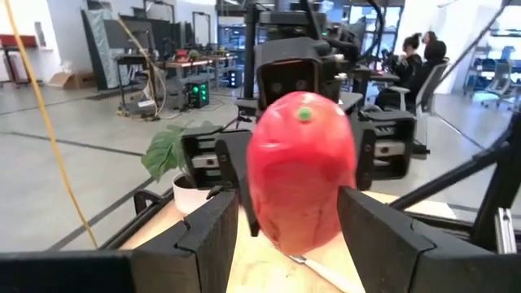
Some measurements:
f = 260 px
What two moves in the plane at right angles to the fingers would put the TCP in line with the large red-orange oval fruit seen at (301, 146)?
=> right by 5 millimetres, then up by 21 millimetres
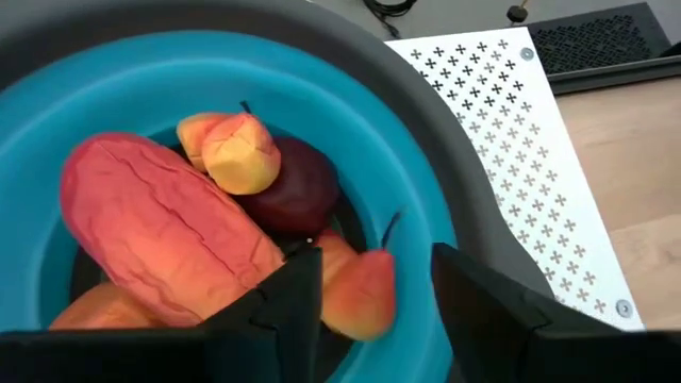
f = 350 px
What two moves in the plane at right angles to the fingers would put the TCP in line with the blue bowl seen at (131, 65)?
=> left by 94 millimetres, then up by 57 millimetres
